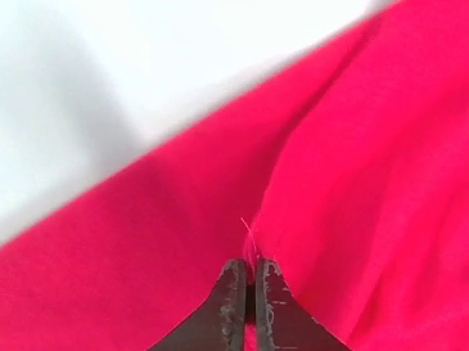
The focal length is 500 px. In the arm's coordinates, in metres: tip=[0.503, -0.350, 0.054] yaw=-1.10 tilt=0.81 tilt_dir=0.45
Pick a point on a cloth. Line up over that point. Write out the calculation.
Cloth: pixel (428, 183)
Going straight down, the gripper lands at: (250, 259)
Offset right in the image: about 0.061 m
Offset up in the image: about 0.026 m
Image right, in the arm's axes = (cos(yaw), sin(yaw)) = (cos(-1.10), sin(-1.10)) = (0.454, -0.891)
Image up, in the arm's axes = (-sin(yaw), cos(yaw)) = (0.891, 0.454)
Move = offset right * image right + offset up * image up = 0.061 * (0.454, -0.891) + 0.026 * (0.891, 0.454) = (0.051, -0.043) m
New position = tip + move = (0.503, -0.350) + (0.051, -0.043) = (0.554, -0.393) m
Length of the move = sqrt(0.051^2 + (-0.043)^2) = 0.067 m
Lined up before moving (within 0.02 m)? 0.067 >= 0.02, so no
